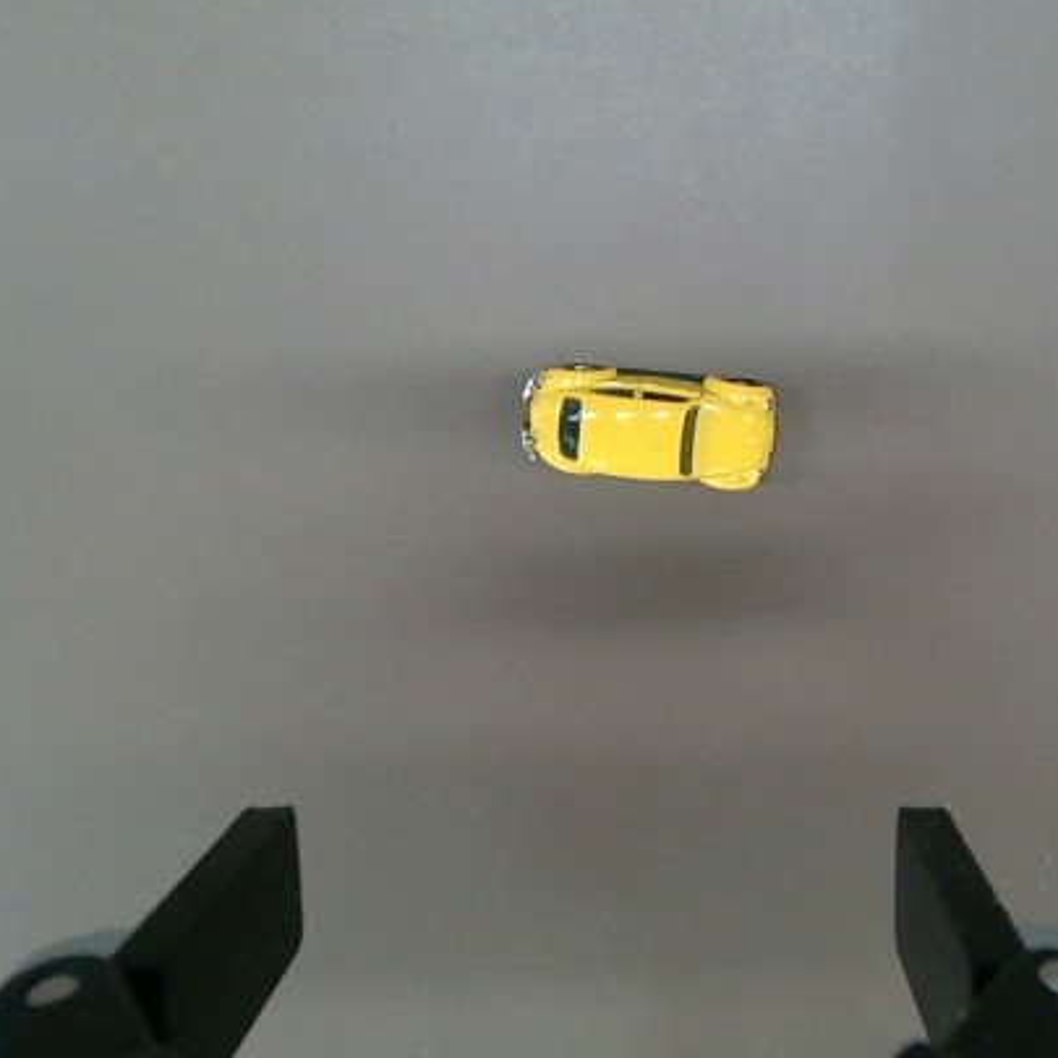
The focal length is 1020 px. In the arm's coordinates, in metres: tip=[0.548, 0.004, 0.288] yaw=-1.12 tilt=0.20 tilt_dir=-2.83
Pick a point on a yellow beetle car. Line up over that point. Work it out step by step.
Yellow beetle car: pixel (596, 419)
Going straight down, the gripper lands at: (657, 416)
Gap right in the image ≈ -0.025 m
Gap up in the image ≈ -0.001 m
Image right, in the arm's axes = (cos(yaw), sin(yaw)) = (cos(-1.12), sin(-1.12)) = (0.436, -0.900)
Image up, in the arm's axes = (-sin(yaw), cos(yaw)) = (0.900, 0.436)
Move = gap right × image right + gap up × image up = -0.025 × (0.436, -0.900) + (-0.001) × (0.900, 0.436) = (-0.012, 0.022) m
Goal = tip + move = (0.548, 0.004) + (-0.012, 0.022) = (0.536, 0.026) m
Length of the move = √((-0.012)² + 0.022²) = 0.025 m
Lined up before moving (within 0.02 m)? 0.025 ≥ 0.02, so no
